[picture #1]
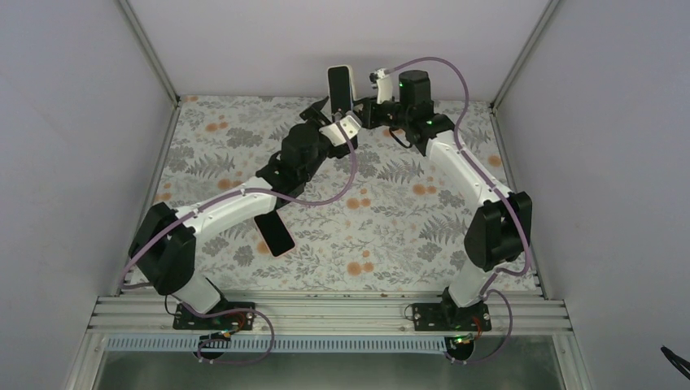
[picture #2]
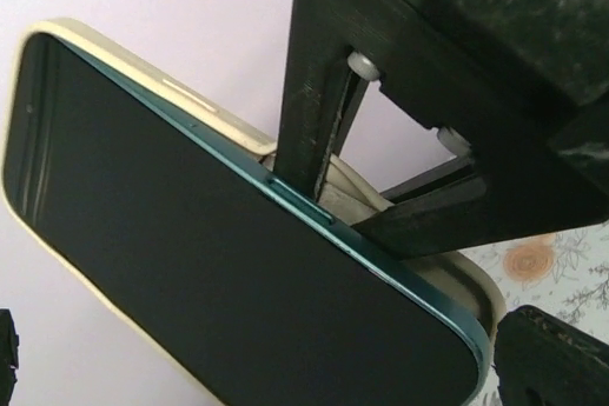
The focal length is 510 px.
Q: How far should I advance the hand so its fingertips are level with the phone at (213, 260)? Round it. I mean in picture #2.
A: 4 centimetres along the approach axis.
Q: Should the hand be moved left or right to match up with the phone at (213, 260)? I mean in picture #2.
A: Going by the photo, left.
